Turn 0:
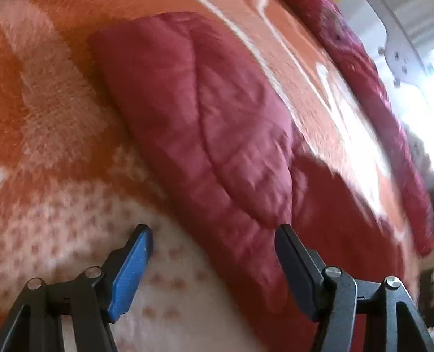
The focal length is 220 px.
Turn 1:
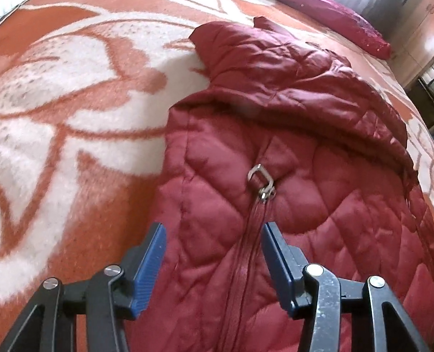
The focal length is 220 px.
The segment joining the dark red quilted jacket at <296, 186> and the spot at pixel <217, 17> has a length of 44.6 centimeters.
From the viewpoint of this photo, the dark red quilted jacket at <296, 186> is 19.3 centimeters away.
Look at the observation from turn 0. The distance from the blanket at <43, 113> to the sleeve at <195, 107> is 7.7 centimeters.
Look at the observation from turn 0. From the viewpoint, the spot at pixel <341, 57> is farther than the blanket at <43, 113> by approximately 48.6 centimeters.
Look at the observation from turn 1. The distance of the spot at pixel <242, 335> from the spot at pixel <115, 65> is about 33.2 centimeters.
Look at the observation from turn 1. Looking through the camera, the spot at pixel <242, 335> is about 11.7 centimeters away.
